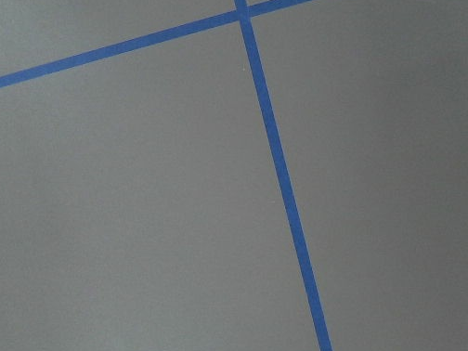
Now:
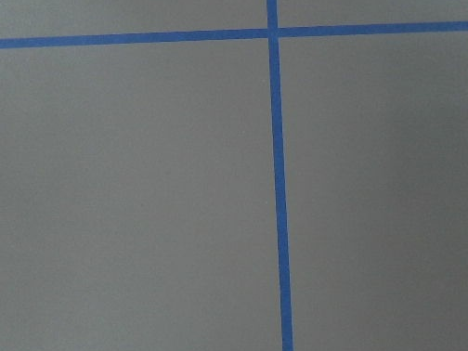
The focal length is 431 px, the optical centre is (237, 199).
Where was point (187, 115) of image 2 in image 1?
[169, 125]
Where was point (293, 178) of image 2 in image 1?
[297, 169]
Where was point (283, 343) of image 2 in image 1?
[321, 347]
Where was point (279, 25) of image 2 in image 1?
[248, 3]
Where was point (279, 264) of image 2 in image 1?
[300, 264]
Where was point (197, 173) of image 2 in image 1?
[193, 185]
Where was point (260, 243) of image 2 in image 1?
[275, 246]
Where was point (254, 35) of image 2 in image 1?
[225, 21]
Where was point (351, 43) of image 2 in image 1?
[332, 4]
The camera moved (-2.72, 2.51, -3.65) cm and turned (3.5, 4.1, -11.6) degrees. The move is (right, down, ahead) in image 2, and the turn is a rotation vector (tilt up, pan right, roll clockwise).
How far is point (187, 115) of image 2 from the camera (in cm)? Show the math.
Match in image 1: (169, 125)
Lens distortion: small
Without the rotation = (169, 125) rotated by (-3.5, -4.1, 11.6) degrees = (152, 136)
Disparity in x = 152 - 187 = -35 px
Pixels from centre = 152 - 237 = -85 px
Depth = (focal length * move right - pixels from centre * move ahead) / disparity = (431 * (-2.72) - (-85) * (-3.65)) / (-35) = (-1172.32 - 310.25) / (-35) = -1482.57 / (-35) = 42.4 cm
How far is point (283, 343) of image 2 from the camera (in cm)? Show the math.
Match in image 1: (321, 347)
Lens distortion: small
Without the rotation = (321, 347) rotated by (-3.5, -4.1, 11.6) degrees = (257, 387)
Disparity in y = 387 - 343 = 44 px
Pixels from centre = 387 - 199 = 188 px
Depth = (focal length * move down - pixels from centre * move ahead) / disparity = (431 * 2.51 - 188 * (-3.65)) / 44 = (1081.81 - (-686.2)) / 44 = 1768.01 / 44 = 40.2 cm
